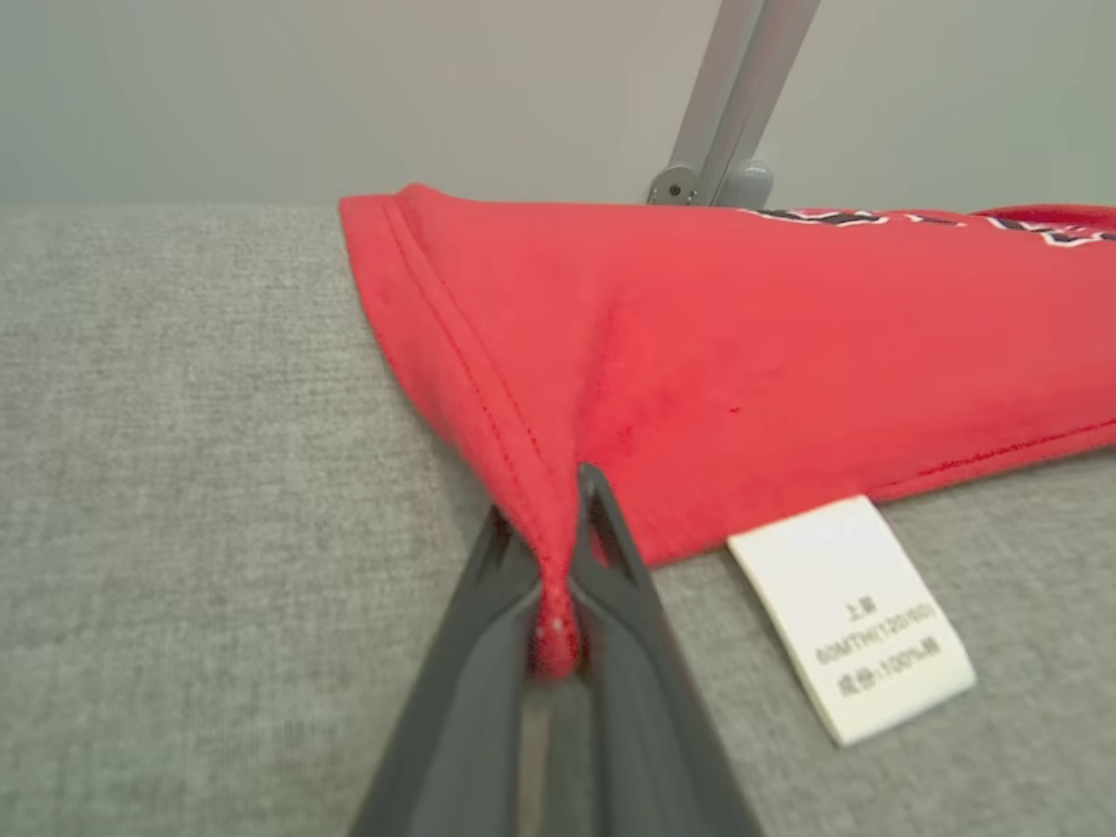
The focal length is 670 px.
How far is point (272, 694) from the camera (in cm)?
8.1
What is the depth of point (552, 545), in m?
0.09
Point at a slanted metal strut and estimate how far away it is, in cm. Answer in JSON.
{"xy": [745, 75], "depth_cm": 45.2}
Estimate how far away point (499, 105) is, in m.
0.43
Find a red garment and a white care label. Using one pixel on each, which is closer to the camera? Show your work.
Red garment: at (813, 348), depth ≈ 13.6 cm
White care label: at (854, 619), depth ≈ 9.8 cm
Compare the depths: 9.8 < 13.6
Closer to the camera: white care label
